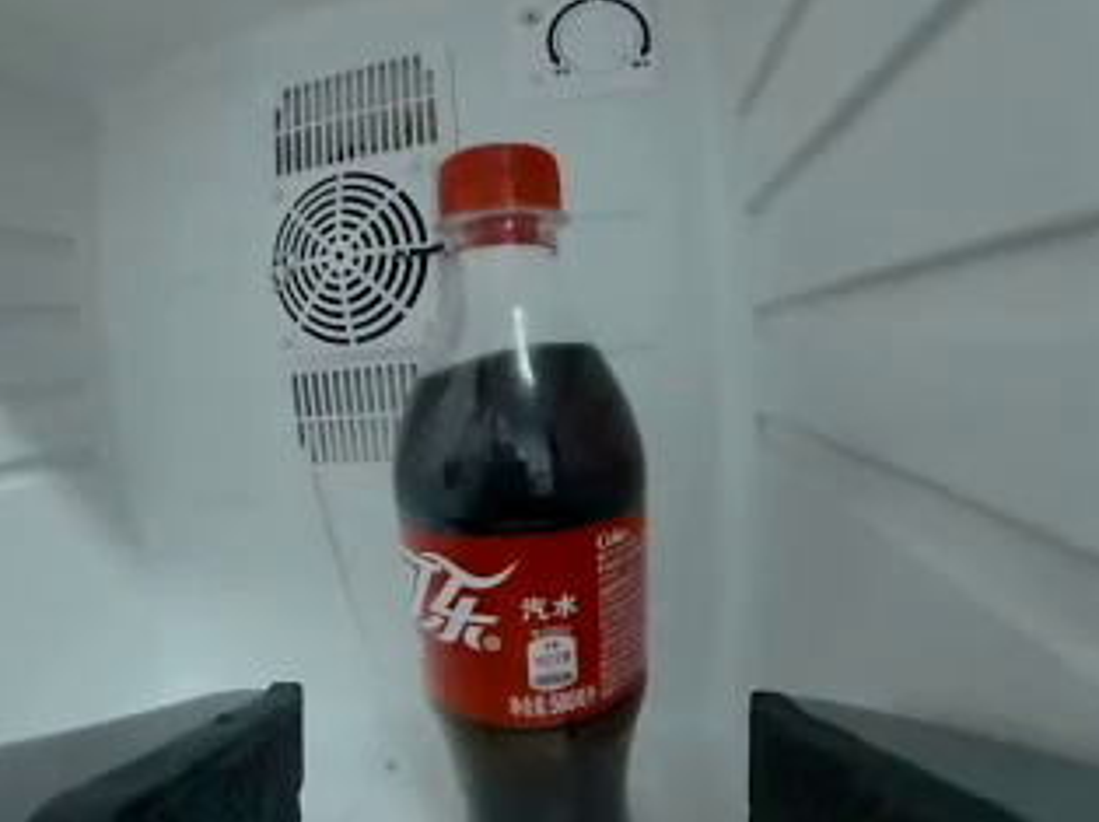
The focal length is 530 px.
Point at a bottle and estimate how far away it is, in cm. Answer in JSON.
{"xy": [519, 473], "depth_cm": 10.6}
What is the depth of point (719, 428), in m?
0.219
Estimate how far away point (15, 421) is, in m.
0.220
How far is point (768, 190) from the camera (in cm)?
16.0
